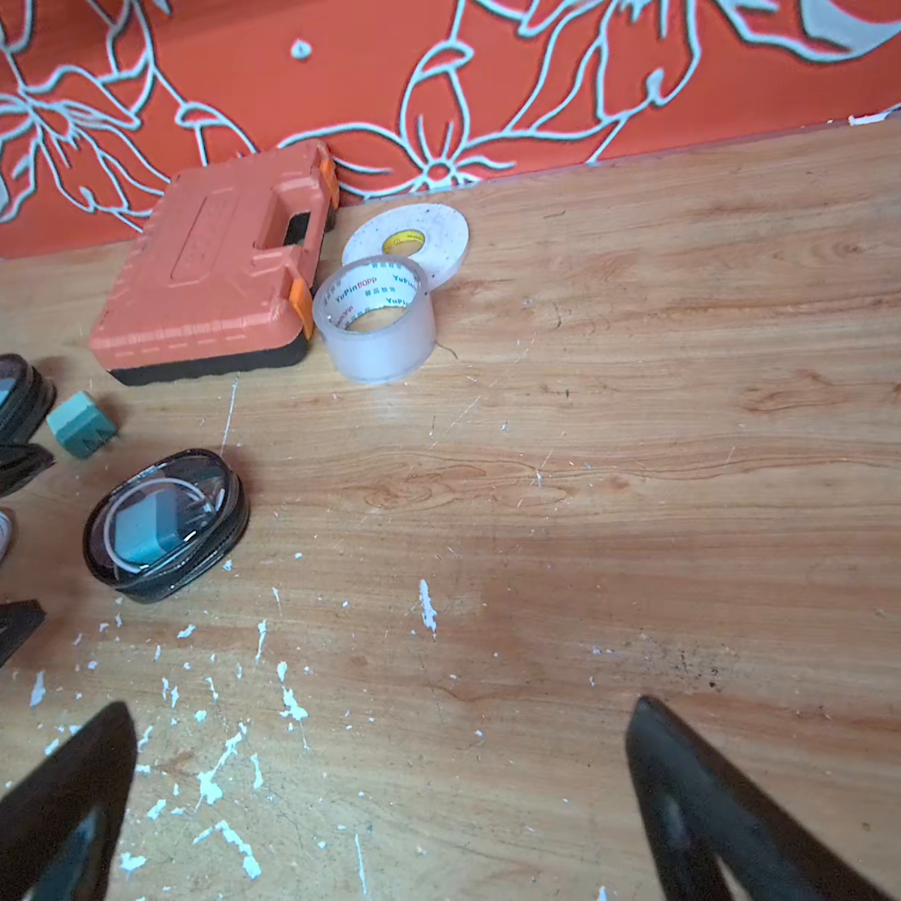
Where's the filled pouch relative to the claw, left or right? Answer: Left.
What distance is the filled pouch from the camera at? Answer: 331 millimeters.
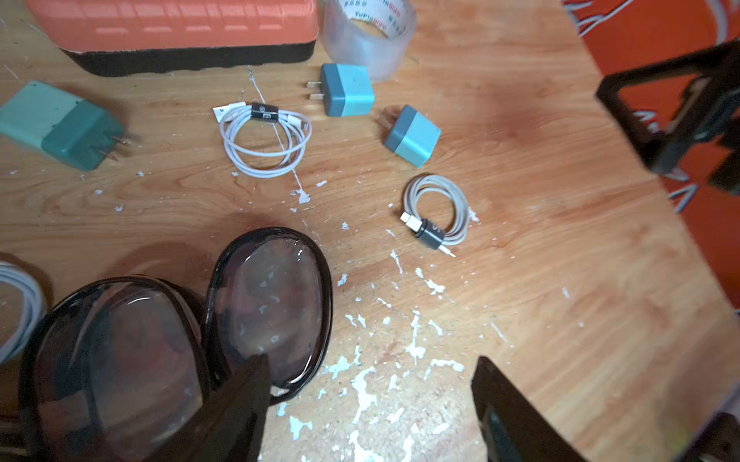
Where's the orange tool case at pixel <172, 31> relative to the claw, left or right? Answer: Left.
What distance is the orange tool case from the camera at? Answer: 188 millimeters.
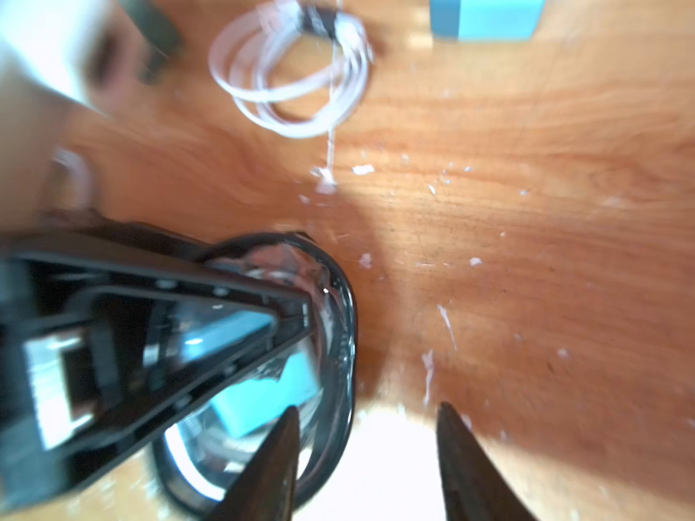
Where's the loose teal plug at pixel <485, 20> relative to the claw, left or right? Answer: Right.
What distance is the loose teal plug at pixel <485, 20> from the camera at? Answer: 124 millimeters.
